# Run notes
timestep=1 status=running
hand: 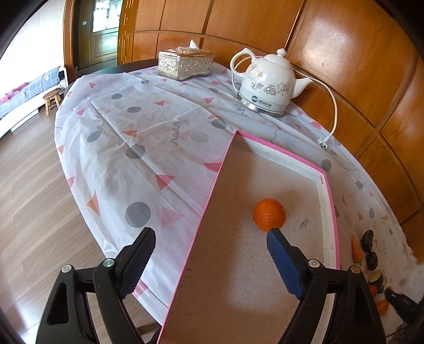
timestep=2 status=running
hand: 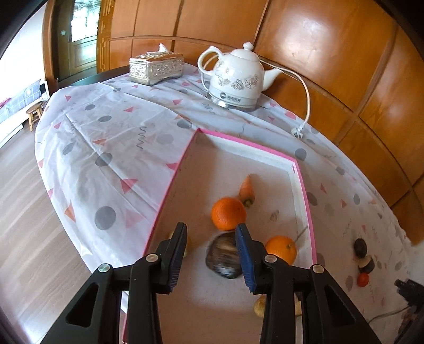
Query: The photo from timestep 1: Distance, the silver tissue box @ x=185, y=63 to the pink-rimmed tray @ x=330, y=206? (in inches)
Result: 20.8
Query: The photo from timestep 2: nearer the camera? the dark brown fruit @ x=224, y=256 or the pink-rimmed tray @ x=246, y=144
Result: dark brown fruit
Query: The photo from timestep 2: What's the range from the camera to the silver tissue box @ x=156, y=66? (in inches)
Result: 15.5
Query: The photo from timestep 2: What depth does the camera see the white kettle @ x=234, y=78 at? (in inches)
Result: 13.5
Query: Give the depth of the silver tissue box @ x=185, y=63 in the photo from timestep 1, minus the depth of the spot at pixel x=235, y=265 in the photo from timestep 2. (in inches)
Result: 10.2
